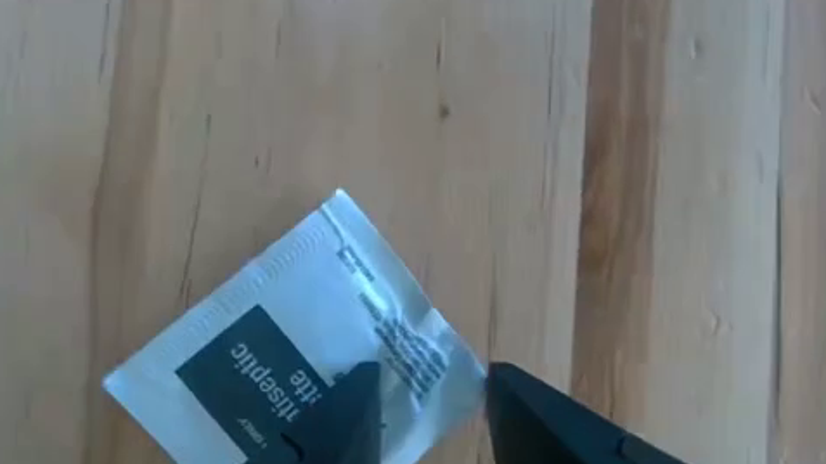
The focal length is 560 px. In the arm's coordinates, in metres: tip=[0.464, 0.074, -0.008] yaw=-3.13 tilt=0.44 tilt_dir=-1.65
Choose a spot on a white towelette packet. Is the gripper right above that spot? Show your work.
White towelette packet: at (321, 310)
Where the gripper would land: (443, 384)
Gap right in the image ≈ -0.024 m
Gap up in the image ≈ 0.013 m
Image right, in the arm's axes = (cos(yaw), sin(yaw)) = (cos(-3.13), sin(-3.13)) = (-1.000, -0.012)
Image up, in the arm's axes = (-sin(yaw), cos(yaw)) = (0.012, -1.000)
Move = gap right × image right + gap up × image up = -0.024 × (-1.000, -0.012) + 0.013 × (0.012, -1.000) = (0.024, -0.013) m
New position = tip + move = (0.464, 0.074) + (0.024, -0.013) = (0.488, 0.061) m
Length of the move = √(0.024² + (-0.013)²) = 0.027 m
Lined up (within 0.02 m)? 0.027 ≥ 0.02, so no
